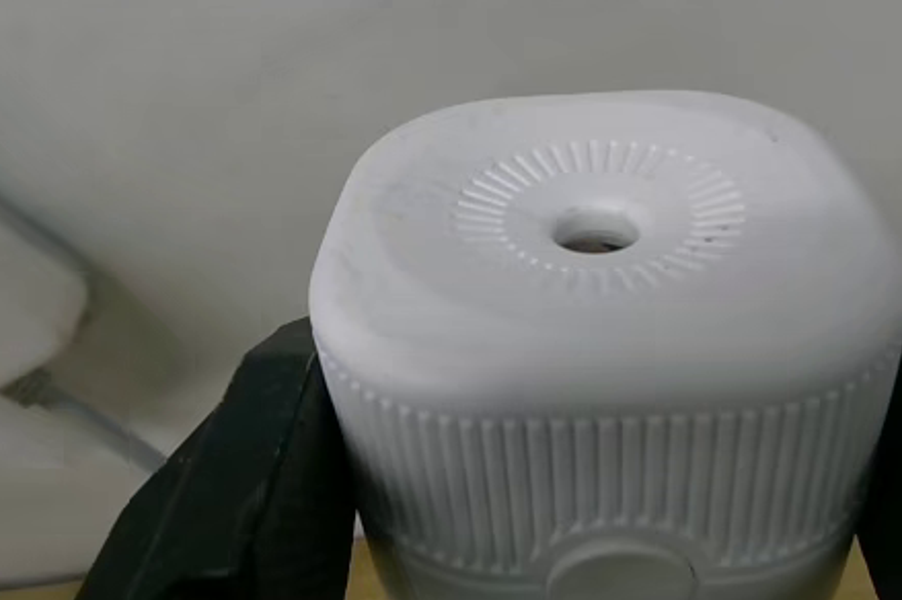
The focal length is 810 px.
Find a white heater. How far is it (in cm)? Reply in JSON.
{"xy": [607, 360], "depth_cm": 6.2}
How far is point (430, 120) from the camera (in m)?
0.098
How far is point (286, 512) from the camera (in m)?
0.064
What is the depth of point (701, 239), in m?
0.075
